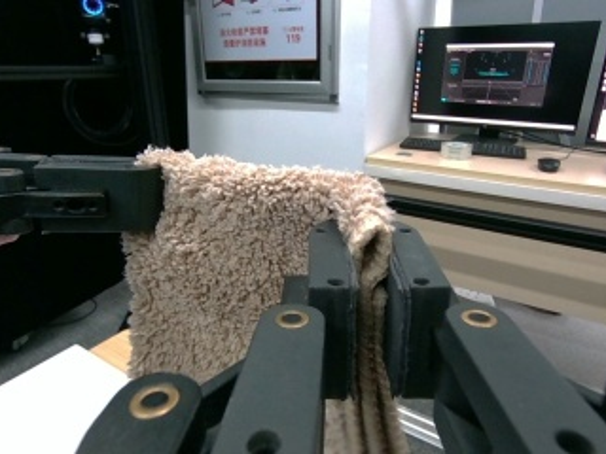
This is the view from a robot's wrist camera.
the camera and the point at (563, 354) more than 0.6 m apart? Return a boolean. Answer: true
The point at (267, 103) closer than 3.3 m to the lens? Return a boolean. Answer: true
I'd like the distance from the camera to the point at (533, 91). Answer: 1.40 m
